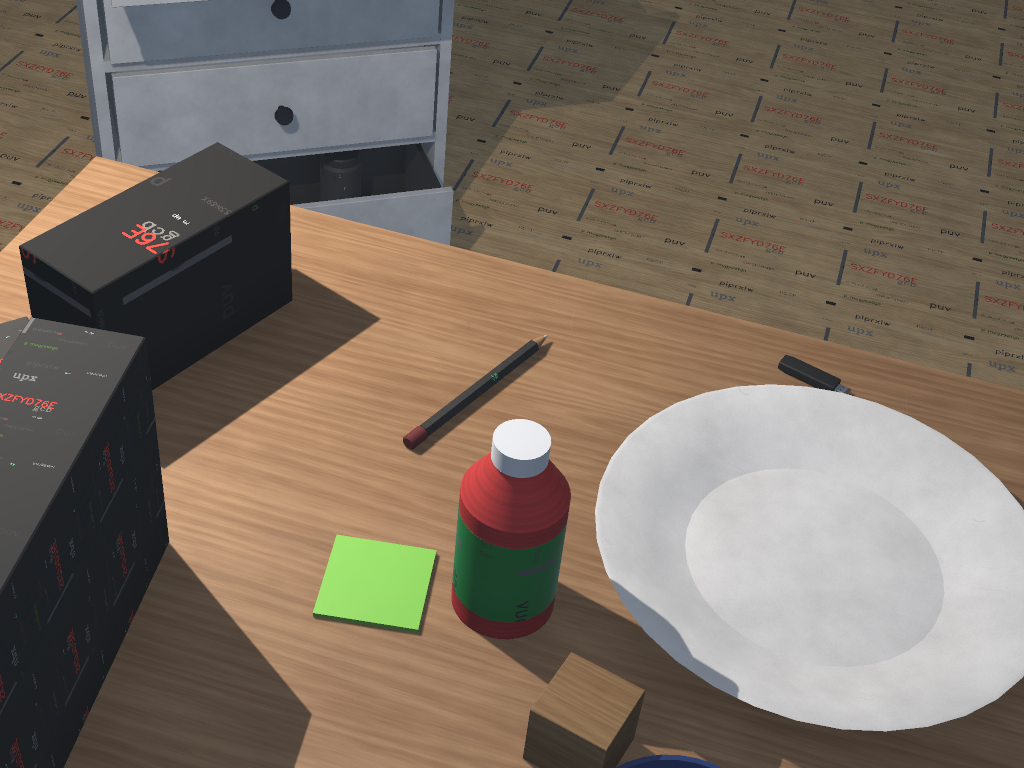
Question: Please tell me the depth of the bottle located at 510,534 as seen from the camera. Roughly is fine.
Answer: About 29 inches.

Question: Camera-to-pixel 691,31 range? Roughly is fine.
Answer: About 116 inches.

Question: Say the depth of the block located at 583,718. Roughly is fine.
Answer: About 28 inches.

Question: From the camera's point of view, is the tile located at 375,583 more than 45 inches away? Answer yes or no.
Answer: No.

Question: Can you tell if the box located at 171,259 is more than 50 inches away from the camera? Answer yes or no.
Answer: No.

Question: Am I right that pixel 89,197 is closer to the camera than pixel 877,54, or not? Answer yes or no.
Answer: Yes.

Question: Depth-wise, pixel 621,568 or pixel 431,380: which comes first?
Answer: Pixel 621,568.

